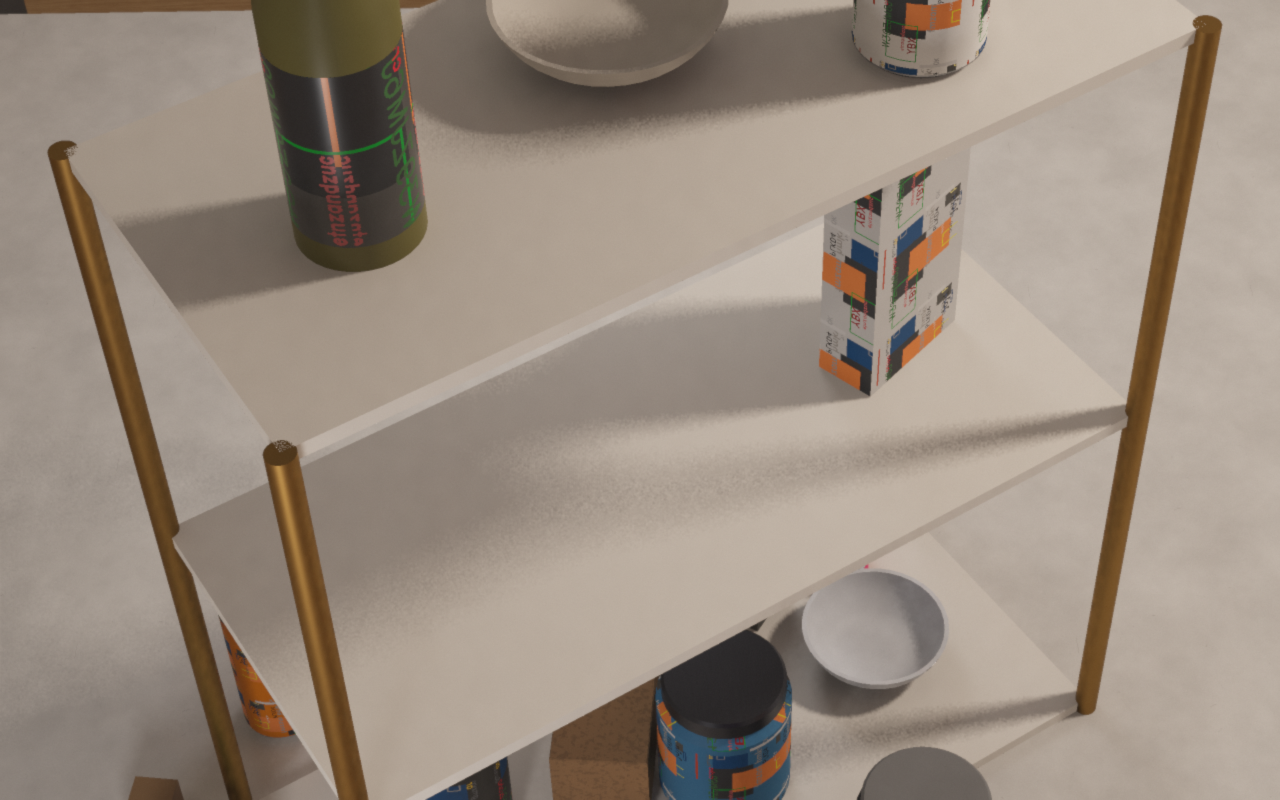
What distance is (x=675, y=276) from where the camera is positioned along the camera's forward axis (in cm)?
106.3

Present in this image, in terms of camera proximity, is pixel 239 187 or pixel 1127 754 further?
pixel 1127 754

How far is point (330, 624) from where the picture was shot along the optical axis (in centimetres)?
107.3

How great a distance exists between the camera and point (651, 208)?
3.571ft

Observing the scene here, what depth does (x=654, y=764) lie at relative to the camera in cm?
154.8

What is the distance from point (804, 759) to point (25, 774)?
517 millimetres

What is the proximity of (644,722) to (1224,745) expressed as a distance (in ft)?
1.27

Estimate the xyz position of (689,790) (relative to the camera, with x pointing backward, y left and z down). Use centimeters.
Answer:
(-149.2, -3.1, 24.6)

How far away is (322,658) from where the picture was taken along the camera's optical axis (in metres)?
1.08

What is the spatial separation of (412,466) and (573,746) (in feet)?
0.79

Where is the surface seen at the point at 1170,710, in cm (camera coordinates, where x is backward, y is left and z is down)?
(-157.9, -35.4, 20.7)

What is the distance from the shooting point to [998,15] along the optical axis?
1.18 m

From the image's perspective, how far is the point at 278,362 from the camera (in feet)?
3.37

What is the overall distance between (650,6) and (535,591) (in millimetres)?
328

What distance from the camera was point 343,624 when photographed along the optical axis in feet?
4.21

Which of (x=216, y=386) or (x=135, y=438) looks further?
(x=216, y=386)

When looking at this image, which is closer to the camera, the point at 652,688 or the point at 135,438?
the point at 135,438

